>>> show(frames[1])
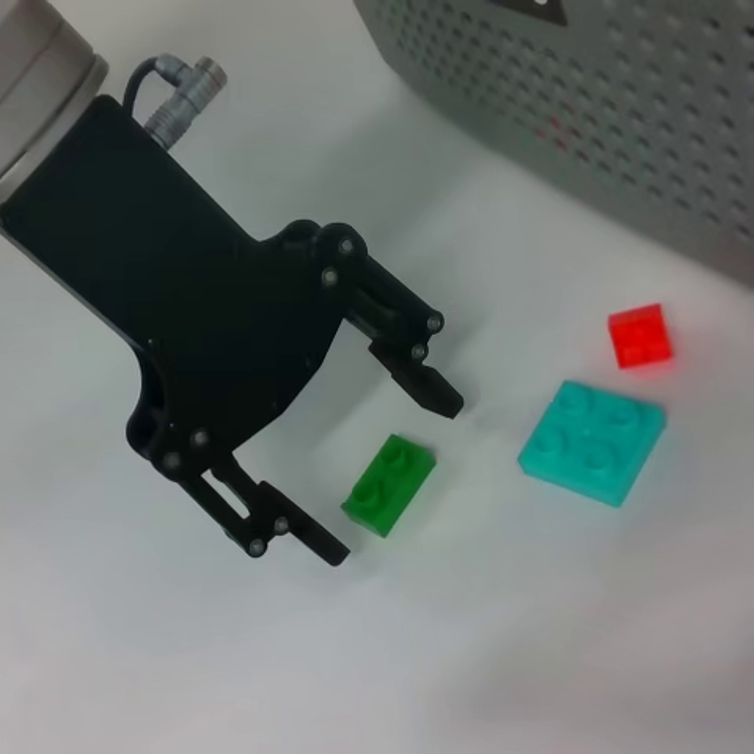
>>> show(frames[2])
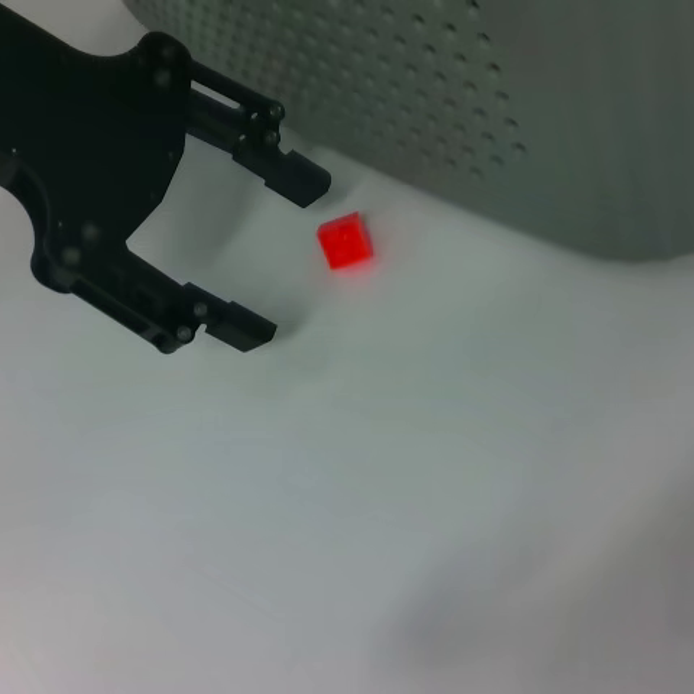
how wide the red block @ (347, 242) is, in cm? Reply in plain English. It's about 1.6 centimetres across.
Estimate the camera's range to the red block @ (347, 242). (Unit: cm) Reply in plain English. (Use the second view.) The depth is 31.6 centimetres.
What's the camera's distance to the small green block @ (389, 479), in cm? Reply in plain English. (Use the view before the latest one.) About 31.1 centimetres from the camera.
